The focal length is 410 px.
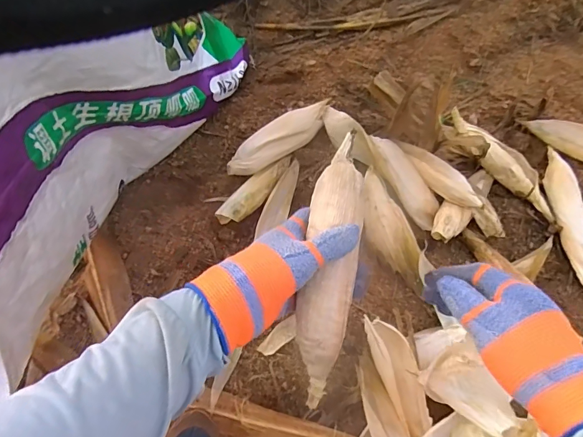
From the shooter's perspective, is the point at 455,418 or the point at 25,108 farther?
the point at 455,418

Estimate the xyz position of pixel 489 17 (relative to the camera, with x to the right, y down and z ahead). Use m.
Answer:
(0.507, -0.515, 1.050)

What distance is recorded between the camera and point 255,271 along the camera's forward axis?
303 mm

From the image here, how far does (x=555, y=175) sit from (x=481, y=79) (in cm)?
31.6

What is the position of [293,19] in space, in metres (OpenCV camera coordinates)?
(0.006, -0.528, 1.091)

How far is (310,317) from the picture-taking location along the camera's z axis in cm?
34.1

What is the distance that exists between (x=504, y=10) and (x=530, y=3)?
0.08m

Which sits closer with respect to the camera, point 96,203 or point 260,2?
point 96,203

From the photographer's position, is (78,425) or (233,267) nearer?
(78,425)

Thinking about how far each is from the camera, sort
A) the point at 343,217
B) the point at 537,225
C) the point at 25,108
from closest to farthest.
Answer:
1. the point at 343,217
2. the point at 25,108
3. the point at 537,225

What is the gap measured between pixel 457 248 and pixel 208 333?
630mm

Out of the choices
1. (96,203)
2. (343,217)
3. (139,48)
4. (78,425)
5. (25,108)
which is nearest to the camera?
(78,425)

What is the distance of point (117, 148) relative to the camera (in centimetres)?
73.6

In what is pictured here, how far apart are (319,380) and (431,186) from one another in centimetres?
54.1

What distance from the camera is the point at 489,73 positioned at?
1.02m

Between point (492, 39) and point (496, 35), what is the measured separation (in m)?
0.02

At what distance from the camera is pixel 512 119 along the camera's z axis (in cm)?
93.2

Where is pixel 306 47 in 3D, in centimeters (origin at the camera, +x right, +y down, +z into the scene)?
(4.0, -44.8, 107.7)

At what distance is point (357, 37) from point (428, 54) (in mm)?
206

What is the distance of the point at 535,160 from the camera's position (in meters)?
0.92

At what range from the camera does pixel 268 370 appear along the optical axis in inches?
26.78

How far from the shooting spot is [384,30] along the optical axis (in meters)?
1.07

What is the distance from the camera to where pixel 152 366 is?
0.853 ft
